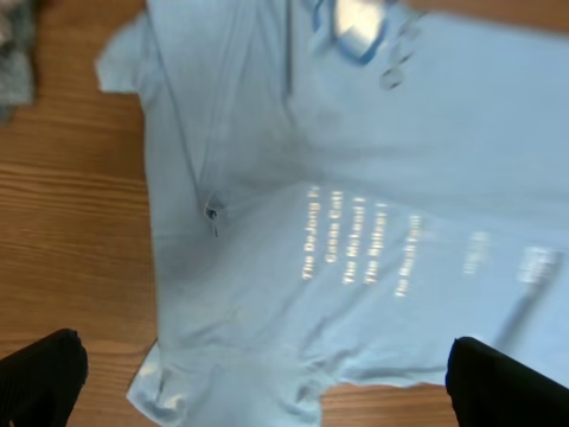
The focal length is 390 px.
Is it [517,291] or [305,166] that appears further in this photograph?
[517,291]

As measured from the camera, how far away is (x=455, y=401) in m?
0.094

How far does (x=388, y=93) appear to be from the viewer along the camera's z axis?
1.018 ft

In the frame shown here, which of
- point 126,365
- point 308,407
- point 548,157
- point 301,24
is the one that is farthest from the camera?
point 308,407

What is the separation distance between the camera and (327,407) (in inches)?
15.33

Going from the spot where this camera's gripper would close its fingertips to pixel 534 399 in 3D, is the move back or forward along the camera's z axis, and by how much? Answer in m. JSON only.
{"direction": "back", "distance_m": 0.027}

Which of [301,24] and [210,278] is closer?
[301,24]

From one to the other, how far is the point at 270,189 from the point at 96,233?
0.156 metres

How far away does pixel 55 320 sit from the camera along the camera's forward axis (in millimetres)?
347

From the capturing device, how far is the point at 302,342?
14.46 inches

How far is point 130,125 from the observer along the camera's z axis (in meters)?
0.305

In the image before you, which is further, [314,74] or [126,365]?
[126,365]

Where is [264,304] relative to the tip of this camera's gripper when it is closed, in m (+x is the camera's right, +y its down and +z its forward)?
(-0.013, 0.049, 0.259)

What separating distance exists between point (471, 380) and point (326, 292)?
27.0 centimetres

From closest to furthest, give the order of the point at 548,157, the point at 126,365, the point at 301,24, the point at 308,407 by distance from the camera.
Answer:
the point at 301,24
the point at 548,157
the point at 126,365
the point at 308,407

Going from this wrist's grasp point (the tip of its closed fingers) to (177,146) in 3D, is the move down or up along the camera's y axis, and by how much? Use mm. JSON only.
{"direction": "up", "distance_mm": 89}

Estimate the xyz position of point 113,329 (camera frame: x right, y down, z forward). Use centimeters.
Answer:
(-16.1, 10.8, 35.2)

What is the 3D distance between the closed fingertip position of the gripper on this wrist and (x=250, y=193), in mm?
237

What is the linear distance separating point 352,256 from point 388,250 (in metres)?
0.032

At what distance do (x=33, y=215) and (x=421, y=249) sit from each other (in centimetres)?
34.0

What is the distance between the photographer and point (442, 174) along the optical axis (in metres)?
0.331

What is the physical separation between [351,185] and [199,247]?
0.141m

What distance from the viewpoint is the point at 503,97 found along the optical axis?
1.038 ft

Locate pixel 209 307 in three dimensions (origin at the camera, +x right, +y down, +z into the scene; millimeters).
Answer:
(-70, 87, 352)

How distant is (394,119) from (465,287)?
0.170 m

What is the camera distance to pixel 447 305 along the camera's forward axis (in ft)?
1.198

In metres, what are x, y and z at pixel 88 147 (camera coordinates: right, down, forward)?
(-0.161, -0.054, 0.307)
